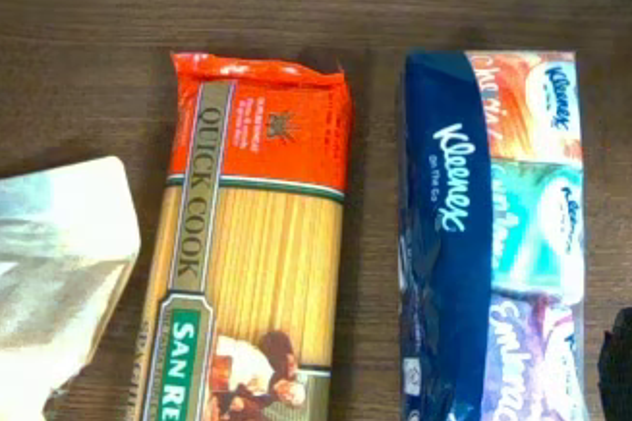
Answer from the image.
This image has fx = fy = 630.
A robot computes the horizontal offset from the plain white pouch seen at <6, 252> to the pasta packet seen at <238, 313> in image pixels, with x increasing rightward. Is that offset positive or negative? positive
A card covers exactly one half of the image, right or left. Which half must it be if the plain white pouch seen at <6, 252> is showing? right
